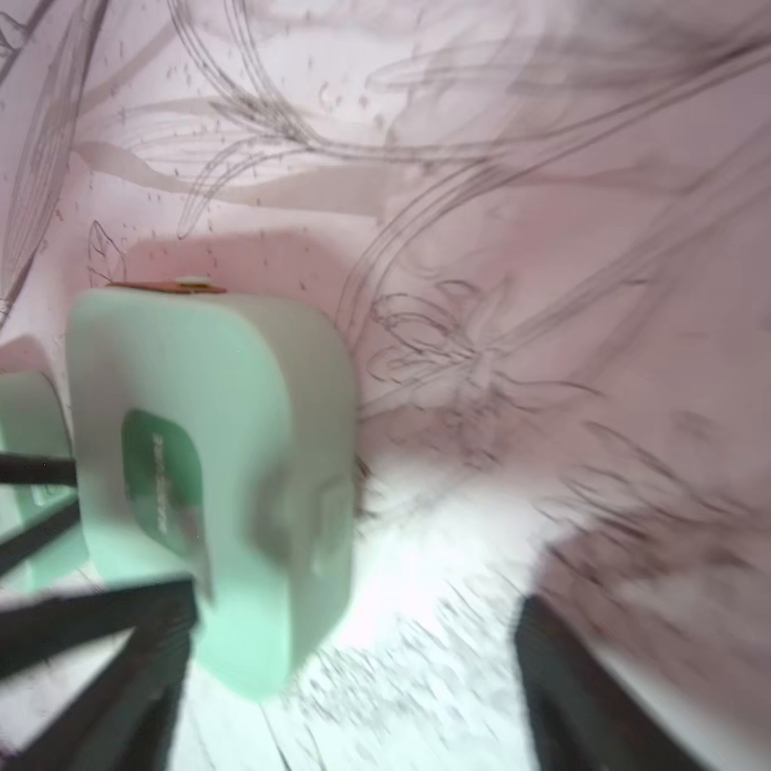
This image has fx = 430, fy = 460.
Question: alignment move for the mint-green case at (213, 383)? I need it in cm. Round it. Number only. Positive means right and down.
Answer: (-4, -4)

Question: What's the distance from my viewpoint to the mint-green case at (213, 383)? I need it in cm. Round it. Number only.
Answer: 11

